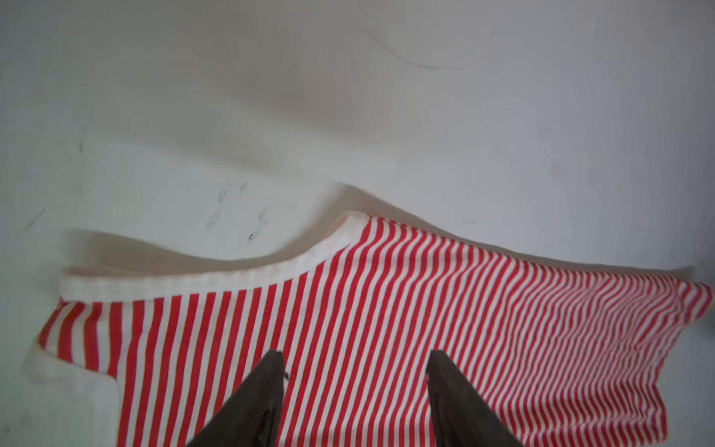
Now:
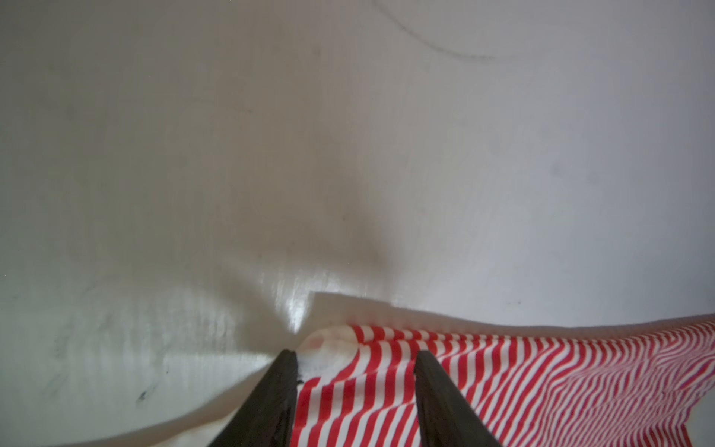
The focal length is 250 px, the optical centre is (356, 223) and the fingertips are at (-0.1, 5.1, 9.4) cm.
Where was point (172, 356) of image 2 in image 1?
[268, 214]
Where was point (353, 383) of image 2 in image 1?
[365, 254]
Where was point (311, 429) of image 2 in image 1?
[338, 284]
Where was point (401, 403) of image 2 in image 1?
[395, 278]
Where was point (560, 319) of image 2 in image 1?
[508, 243]
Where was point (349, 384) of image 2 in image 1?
[363, 254]
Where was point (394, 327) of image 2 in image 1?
[391, 220]
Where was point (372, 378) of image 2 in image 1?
[377, 254]
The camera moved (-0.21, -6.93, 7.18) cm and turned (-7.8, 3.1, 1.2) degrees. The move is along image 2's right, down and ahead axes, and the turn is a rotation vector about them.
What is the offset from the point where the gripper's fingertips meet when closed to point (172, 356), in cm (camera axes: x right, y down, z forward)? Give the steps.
Match in image 1: (268, 214)
Lens distortion: small
With the camera's turn undone = (268, 214) rotated by (7.8, -3.1, -1.2) degrees = (251, 181)
Shift in y = 181 - 356 = -175 px
Pixels from centre = 181 - 223 = -42 px
Depth = (focal length * move down - pixels from centre * move ahead) / shift = (250 * (-6.93) - (-42) * 7.18) / (-175) = (-1732.5 - (-301.56)) / (-175) = -1430.94 / (-175) = 8.2 cm
Right of the camera ~ -6.0 cm
Down from the camera ~ 4.1 cm
From the fingertips = (right, down, depth) - fingertips = (-6.0, 4.1, 8.2) - (-0.1, 5.1, 9.4) = (-5.9, -1.0, -1.2) cm
Between the fingers? no
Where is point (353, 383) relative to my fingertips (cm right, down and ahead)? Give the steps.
Match in image 1: (365, 254)
Lens distortion: small
With the camera's turn undone = (365, 254) rotated by (7.8, -3.1, -1.2) degrees = (352, 220)
Shift in y = 220 - 383 = -163 px
Pixels from centre = 220 - 223 = -3 px
Depth = (focal length * move down - pixels from centre * move ahead) / shift = (250 * (-6.93) - (-3) * 7.18) / (-163) = (-1732.5 - (-21.54)) / (-163) = -1710.96 / (-163) = 10.5 cm
Right of the camera ~ -0.1 cm
Down from the camera ~ 6.3 cm
From the fingertips = (right, down, depth) - fingertips = (-0.1, 6.3, 10.5) - (-0.1, 5.1, 9.4) = (0.0, 1.2, 1.1) cm
Between the fingers? maybe
